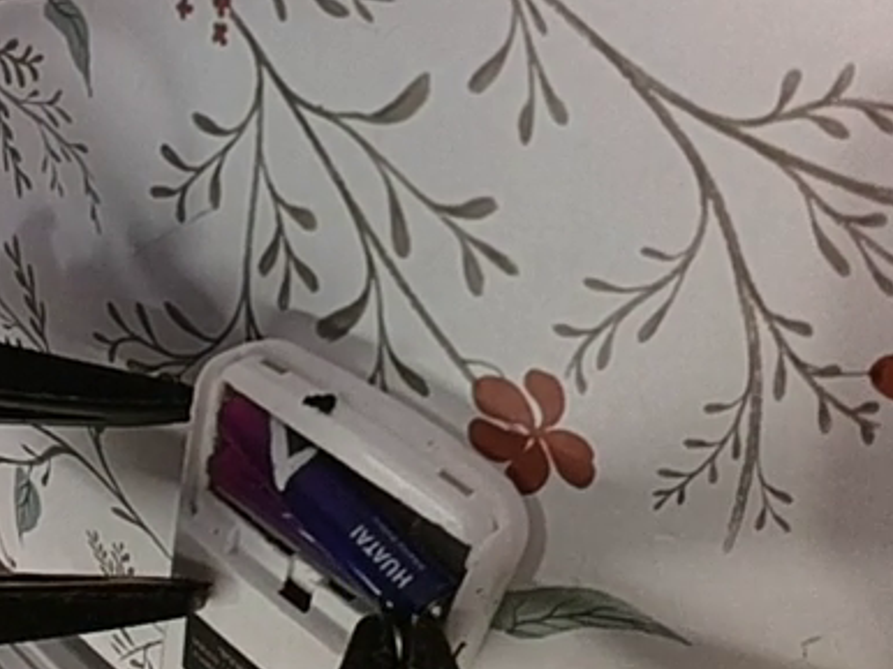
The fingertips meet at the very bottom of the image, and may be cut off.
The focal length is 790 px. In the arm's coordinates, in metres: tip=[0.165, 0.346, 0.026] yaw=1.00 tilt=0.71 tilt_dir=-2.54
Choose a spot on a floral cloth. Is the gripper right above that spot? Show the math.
Floral cloth: pixel (618, 70)
Where the gripper would land: (479, 577)
Gap right in the image ≈ 0.018 m
Gap up in the image ≈ 0.071 m
Image right, in the arm's axes = (cos(yaw), sin(yaw)) = (cos(1.00), sin(1.00)) = (0.540, 0.841)
Image up, in the arm's axes = (-sin(yaw), cos(yaw)) = (-0.841, 0.540)
Move = gap right × image right + gap up × image up = 0.018 × (0.540, 0.841) + 0.071 × (-0.841, 0.540) = (-0.050, 0.053) m
Target = tip + move = (0.165, 0.346) + (-0.050, 0.053) = (0.115, 0.399) m
Length of the move = √((-0.050)² + 0.053²) = 0.073 m
Lined up (within 0.02 m)? 0.073 ≥ 0.02, so no
